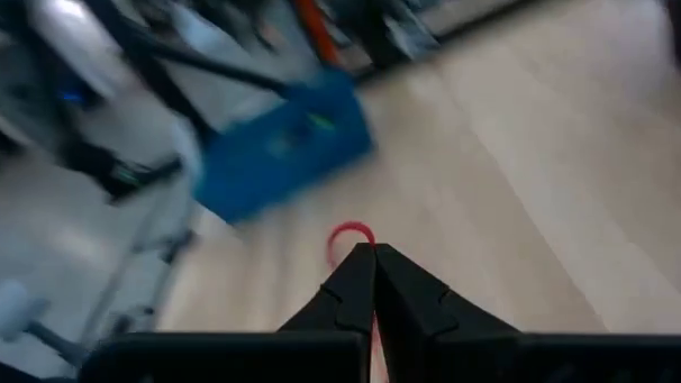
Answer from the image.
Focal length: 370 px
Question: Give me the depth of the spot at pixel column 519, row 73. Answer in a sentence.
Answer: From the lens, the spot at pixel column 519, row 73 is about 0.448m away.

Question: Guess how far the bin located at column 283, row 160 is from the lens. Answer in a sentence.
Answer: From where the picture was taken, the bin located at column 283, row 160 is about 0.447m away.

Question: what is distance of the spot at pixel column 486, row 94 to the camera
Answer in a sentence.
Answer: The estimated depth of the spot at pixel column 486, row 94 from the camera is 0.447m.

